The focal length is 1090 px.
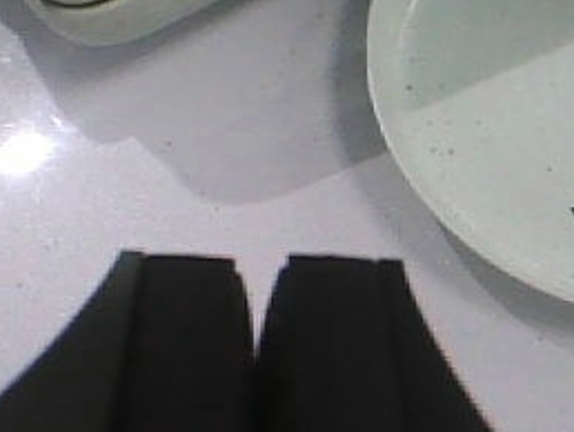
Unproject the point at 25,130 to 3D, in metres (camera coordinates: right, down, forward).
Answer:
(-0.095, -0.031, 0.393)

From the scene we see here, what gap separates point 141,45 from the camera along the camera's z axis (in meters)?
0.40

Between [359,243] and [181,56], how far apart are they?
97mm

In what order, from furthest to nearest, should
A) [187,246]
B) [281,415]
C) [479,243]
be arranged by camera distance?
[187,246] → [479,243] → [281,415]

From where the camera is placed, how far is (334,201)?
370 mm

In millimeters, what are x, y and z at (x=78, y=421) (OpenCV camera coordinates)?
(-16, 15, 84)

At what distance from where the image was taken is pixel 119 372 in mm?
92

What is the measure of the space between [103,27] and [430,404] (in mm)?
277

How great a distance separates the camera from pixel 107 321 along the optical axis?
100 millimetres

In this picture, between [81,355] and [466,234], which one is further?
[466,234]

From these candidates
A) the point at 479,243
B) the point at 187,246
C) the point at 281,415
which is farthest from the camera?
the point at 187,246

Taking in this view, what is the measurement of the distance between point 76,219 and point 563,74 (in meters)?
0.17

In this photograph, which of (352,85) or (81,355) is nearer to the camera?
(81,355)

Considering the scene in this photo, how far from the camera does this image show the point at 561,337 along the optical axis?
34.7 cm

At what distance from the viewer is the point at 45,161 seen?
0.39 m

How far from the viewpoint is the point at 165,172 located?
381mm

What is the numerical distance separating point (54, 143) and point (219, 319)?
0.30 m

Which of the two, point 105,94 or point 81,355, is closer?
point 81,355

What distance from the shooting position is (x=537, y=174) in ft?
1.18

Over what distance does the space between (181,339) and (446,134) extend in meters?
0.28

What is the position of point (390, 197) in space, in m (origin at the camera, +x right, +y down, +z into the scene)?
(0.035, -0.006, 0.369)

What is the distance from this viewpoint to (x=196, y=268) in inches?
4.37
